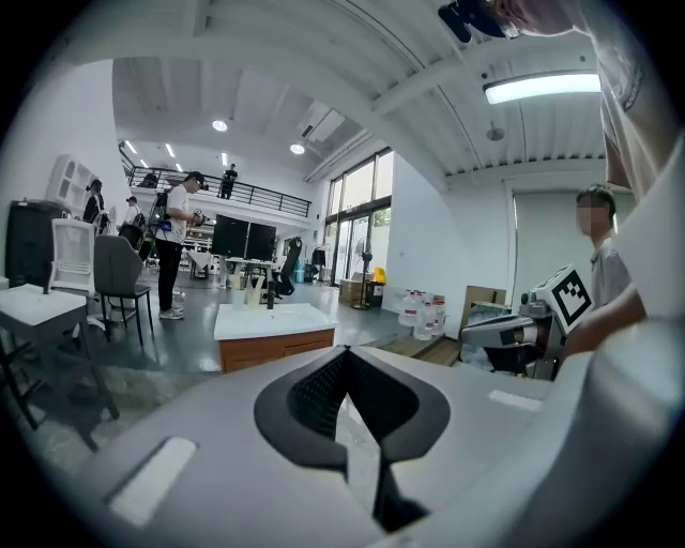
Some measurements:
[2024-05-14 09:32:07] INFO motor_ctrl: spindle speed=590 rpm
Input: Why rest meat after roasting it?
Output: Resting lets the juices settle back through the meat, so less runs out when it is cut.
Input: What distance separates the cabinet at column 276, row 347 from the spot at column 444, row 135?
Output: That's roughly 2.73 meters.
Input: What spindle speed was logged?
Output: The logged spindle speed was 590 rpm.
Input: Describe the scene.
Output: A wide fisheye view shows a bright, white-walled workspace with a high ceiling and an upper level behind a railing. Several people are standing around, and there are chairs, monitors and a white-topped cabinet with brown sides. A dark gripper is in the foreground.
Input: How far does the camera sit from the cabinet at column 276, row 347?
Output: Somewhere near 0.66 meters.
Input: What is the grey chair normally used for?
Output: It is normally used for sitting on.
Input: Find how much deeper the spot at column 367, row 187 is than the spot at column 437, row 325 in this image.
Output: Estimated 2.63 meters.
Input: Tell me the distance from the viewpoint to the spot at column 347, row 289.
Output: That's 3.59 meters.
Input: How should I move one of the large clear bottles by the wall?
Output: Keep it upright and grip it firmly.
